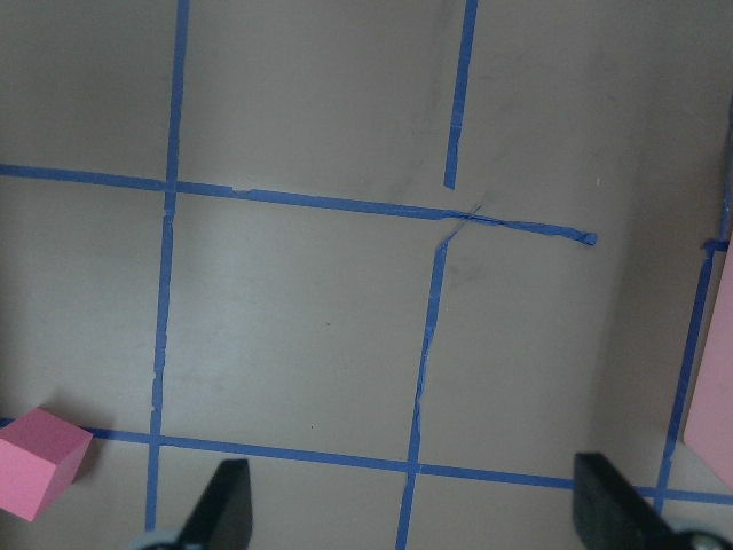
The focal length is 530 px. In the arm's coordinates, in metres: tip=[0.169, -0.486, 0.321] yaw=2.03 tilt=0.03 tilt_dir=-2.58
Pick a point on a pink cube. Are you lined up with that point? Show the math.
Pink cube: pixel (41, 447)
Where the gripper would land: (386, 316)
Gap right in the picture ≈ -0.297 m
Gap up in the picture ≈ -0.101 m
Picture right, in the arm's axes = (cos(yaw), sin(yaw)) = (cos(2.03), sin(2.03)) = (-0.443, 0.896)
Picture up, in the arm's axes = (-sin(yaw), cos(yaw)) = (-0.896, -0.443)
Move = gap right × picture right + gap up × picture up = -0.297 × (-0.443, 0.896) + (-0.101) × (-0.896, -0.443) = (0.222, -0.221) m
Goal = tip + move = (0.169, -0.486) + (0.222, -0.221) = (0.391, -0.707) m
Distance to move = √(0.222² + (-0.221)²) = 0.313 m
Lined up (within 0.02 m)? 0.313 ≥ 0.02, so no
